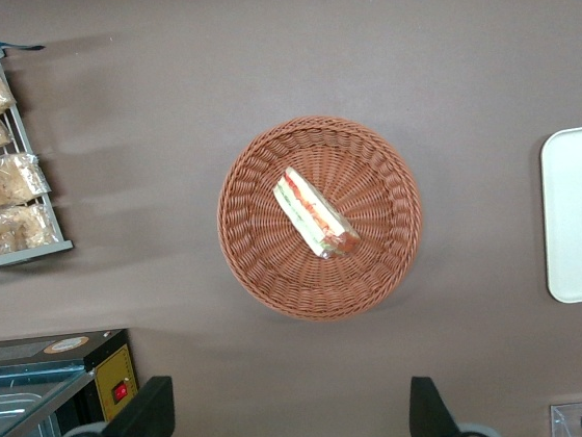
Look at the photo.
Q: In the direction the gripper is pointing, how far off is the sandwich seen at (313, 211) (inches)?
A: 15.5
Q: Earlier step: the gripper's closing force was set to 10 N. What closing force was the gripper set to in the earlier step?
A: 10 N
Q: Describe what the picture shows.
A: A wrapped sandwich sits in a round woven basket on a grey surface, with a rack of packaged food at the left, a black and yellow machine at the lower left, a white tray at the right, and dark gripper fingers at the bottom.
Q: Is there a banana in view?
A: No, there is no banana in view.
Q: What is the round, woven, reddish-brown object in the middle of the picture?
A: Basket
